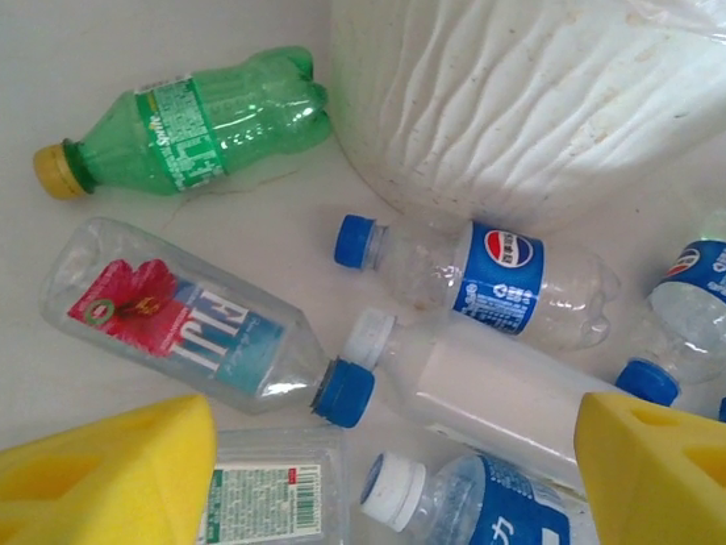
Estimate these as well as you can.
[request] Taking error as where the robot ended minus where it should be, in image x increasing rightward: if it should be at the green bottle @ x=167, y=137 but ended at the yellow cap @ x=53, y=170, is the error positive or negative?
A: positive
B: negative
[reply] B
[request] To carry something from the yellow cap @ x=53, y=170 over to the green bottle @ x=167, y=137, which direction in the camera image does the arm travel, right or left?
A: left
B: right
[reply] B
